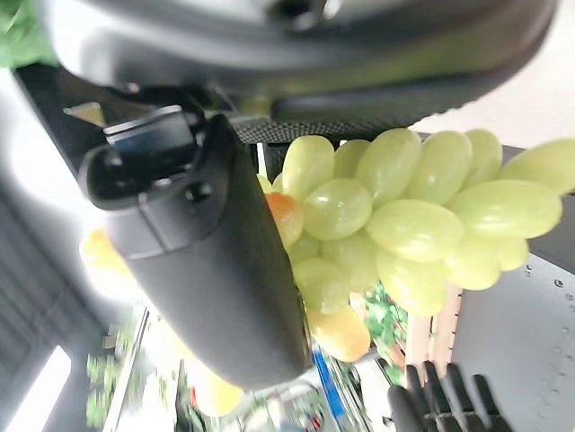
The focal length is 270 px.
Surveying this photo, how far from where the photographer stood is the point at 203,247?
0.179 ft

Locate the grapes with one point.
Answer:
[404, 216]

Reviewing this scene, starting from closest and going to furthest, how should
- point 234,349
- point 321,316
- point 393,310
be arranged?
1. point 234,349
2. point 321,316
3. point 393,310

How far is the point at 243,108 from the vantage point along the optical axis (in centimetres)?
6.1

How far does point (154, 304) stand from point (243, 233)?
0.093 feet

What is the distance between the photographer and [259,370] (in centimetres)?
8.1

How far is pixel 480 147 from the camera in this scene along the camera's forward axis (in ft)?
0.399

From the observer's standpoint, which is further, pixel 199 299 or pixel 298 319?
pixel 298 319

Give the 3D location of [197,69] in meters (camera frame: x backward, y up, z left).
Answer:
(-0.047, 0.027, 0.015)

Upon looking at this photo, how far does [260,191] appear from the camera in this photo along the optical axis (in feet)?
0.219

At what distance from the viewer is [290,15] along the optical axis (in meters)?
0.041

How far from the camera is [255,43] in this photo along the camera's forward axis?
1.71 inches

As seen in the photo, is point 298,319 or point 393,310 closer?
point 298,319

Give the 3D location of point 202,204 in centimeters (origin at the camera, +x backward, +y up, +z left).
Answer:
(-5.1, 0.4, 1.6)

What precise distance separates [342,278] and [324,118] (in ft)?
0.206

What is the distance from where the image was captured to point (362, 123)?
0.113 meters

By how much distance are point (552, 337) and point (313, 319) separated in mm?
582

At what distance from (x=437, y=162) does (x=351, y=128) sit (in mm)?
39
